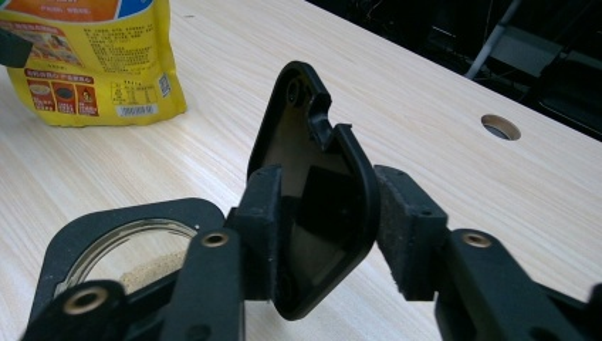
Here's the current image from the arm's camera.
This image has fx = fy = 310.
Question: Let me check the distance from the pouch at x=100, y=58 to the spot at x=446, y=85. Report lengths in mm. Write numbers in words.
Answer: four hundred fourteen millimetres

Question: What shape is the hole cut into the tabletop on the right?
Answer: Round

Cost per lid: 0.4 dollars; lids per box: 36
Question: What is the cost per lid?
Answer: 0.4 dollars

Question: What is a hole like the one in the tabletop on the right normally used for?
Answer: It is normally used for passing cables through the desk.

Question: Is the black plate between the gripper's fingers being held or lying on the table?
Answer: Held by the gripper

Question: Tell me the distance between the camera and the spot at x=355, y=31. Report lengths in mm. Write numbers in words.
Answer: five hundred eight millimetres

